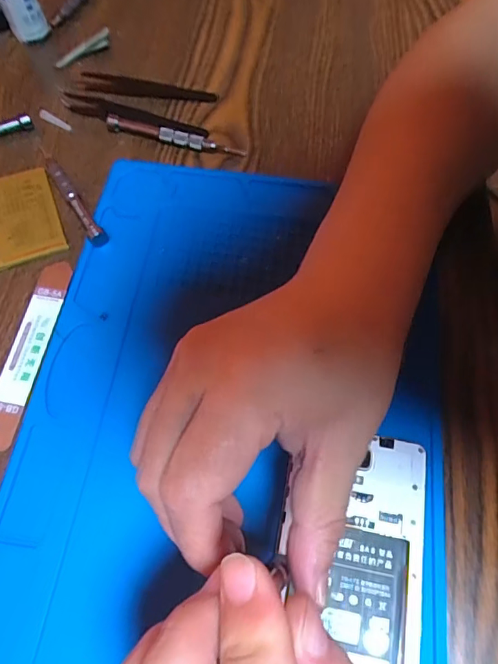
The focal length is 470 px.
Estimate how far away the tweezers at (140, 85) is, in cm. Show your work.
Edge pixels: (80, 79), (218, 98)
Actual span across the line of sight: about 10.9 cm
Apparent span = sqrt((218 - 80)^2 + (98 - 79)^2) = 139 px
Distance from the camera = focal length * actual span / apparent span = 470 * 10.9 / 139 = 36.9 cm
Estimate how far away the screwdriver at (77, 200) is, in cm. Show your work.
Edge pixels: (46, 159), (104, 245)
Actual span across the line of sight: about 7.1 cm
Apparent span = sqrt((104 - 46)^2 + (245 - 159)^2) = 104 px
Distance from the camera = focal length * actual span / apparent span = 470 * 7.1 / 104 = 32.1 cm
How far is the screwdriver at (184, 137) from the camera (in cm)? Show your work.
Edge pixels: (105, 121), (245, 156)
Actual span across the line of sight: about 10.6 cm
Apparent span = sqrt((245 - 105)^2 + (156 - 121)^2) = 144 px
Distance from the camera = focal length * actual span / apparent span = 470 * 10.6 / 144 = 34.6 cm
